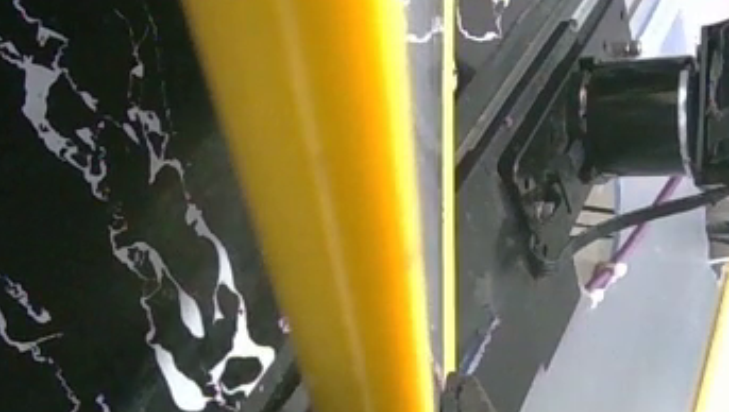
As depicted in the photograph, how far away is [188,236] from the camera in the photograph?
0.828 ft

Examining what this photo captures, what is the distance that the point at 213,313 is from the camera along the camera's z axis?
26.0cm

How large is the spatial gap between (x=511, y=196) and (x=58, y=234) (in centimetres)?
25.5

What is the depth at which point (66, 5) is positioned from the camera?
221 millimetres

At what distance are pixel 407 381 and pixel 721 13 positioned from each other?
75.2 centimetres

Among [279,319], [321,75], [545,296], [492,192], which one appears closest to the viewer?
[321,75]

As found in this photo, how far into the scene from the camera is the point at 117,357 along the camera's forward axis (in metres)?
0.23

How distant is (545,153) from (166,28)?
0.25 meters

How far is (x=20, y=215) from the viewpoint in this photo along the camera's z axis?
209 millimetres

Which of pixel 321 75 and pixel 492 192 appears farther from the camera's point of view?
pixel 492 192

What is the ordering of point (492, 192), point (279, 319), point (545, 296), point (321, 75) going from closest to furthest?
point (321, 75)
point (279, 319)
point (492, 192)
point (545, 296)

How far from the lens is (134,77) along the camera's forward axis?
0.24 meters

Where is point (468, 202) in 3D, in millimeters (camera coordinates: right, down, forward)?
(46, -1, 396)

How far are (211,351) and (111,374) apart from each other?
0.04 m

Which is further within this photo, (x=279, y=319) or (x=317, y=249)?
(x=279, y=319)

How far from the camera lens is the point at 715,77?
439 millimetres

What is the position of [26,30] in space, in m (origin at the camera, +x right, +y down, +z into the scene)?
(-0.074, -0.038, 0.212)

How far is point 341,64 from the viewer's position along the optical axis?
0.04 metres

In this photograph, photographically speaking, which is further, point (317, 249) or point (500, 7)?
point (500, 7)

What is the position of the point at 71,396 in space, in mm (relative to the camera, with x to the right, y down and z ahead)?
(-69, 45, 219)

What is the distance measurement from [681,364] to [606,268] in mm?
227

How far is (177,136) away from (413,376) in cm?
19.8

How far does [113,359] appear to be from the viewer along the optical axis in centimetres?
23.0
